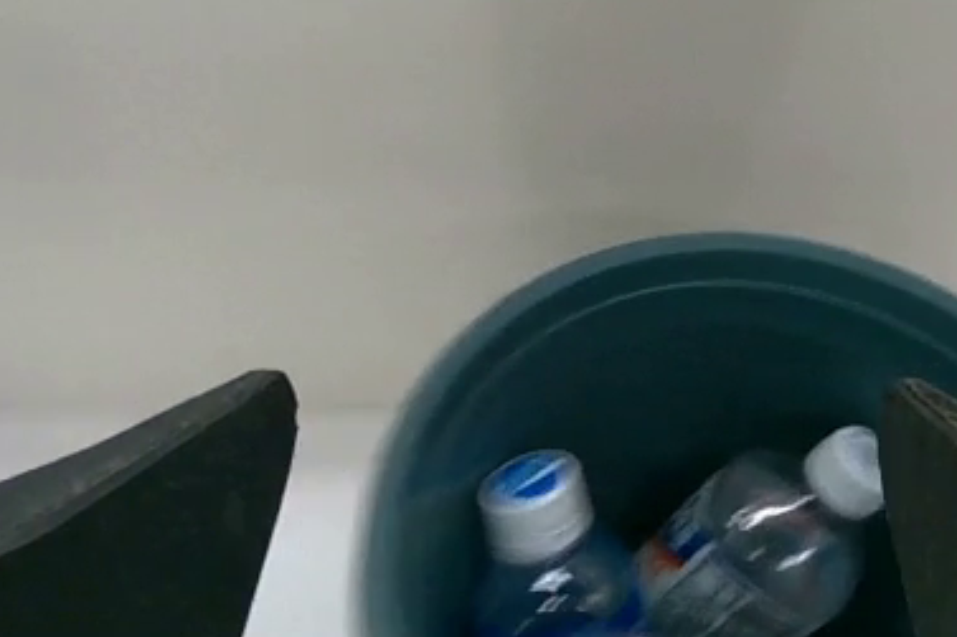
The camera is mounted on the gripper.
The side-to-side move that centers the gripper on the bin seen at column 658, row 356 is two centimetres right.
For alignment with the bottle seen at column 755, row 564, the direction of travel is right.
